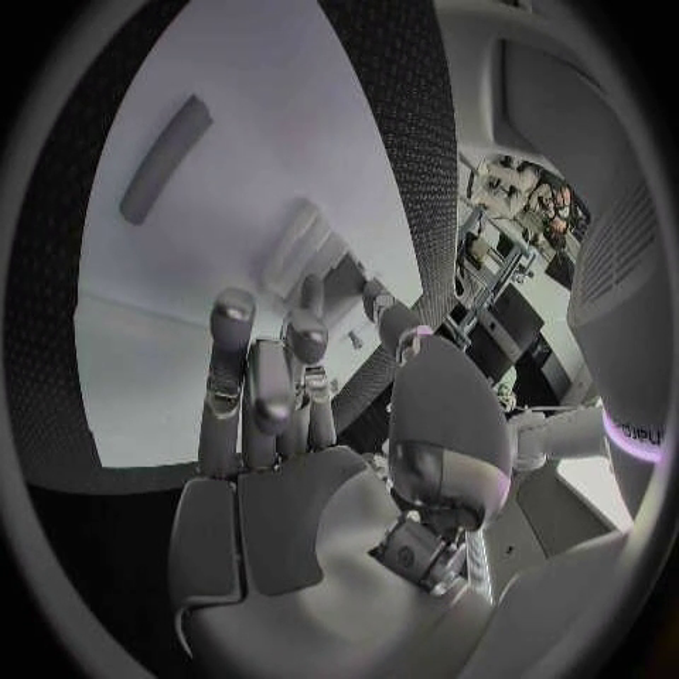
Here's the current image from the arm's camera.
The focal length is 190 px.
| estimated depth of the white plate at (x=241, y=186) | 0.08 m |
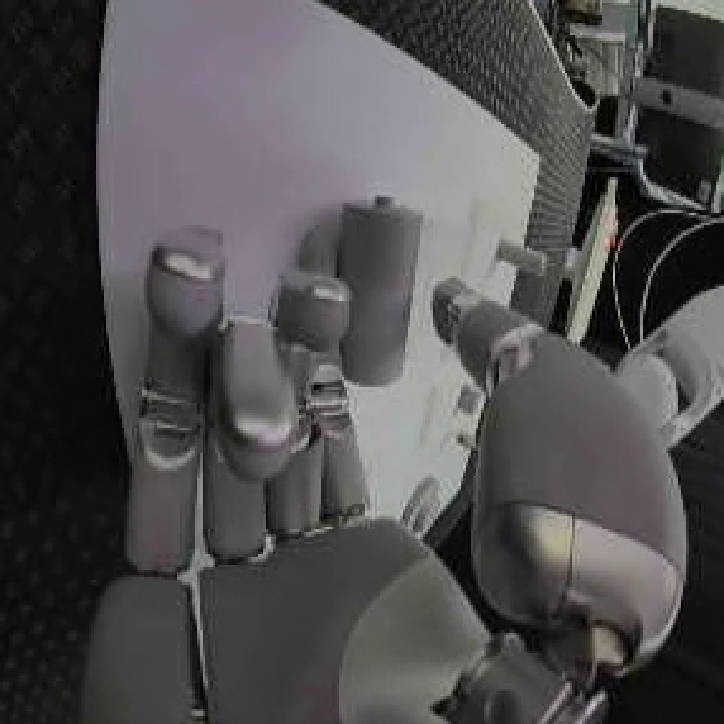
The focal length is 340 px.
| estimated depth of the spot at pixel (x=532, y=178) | 0.31 m |
